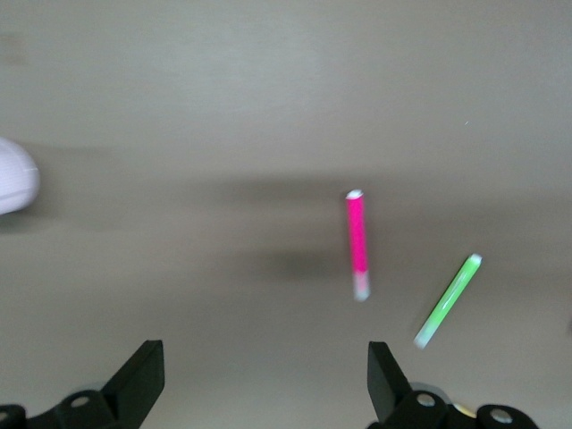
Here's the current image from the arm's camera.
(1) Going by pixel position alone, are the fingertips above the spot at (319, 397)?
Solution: Yes.
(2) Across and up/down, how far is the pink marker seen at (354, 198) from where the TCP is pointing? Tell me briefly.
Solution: Shift 8.2 cm right and 6.4 cm up.
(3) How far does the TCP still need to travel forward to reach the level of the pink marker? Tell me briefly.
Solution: Still 22.3 cm.
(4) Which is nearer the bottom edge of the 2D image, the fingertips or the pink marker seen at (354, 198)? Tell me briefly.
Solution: The fingertips are closer to the bottom edge than the pink marker seen at (354, 198).
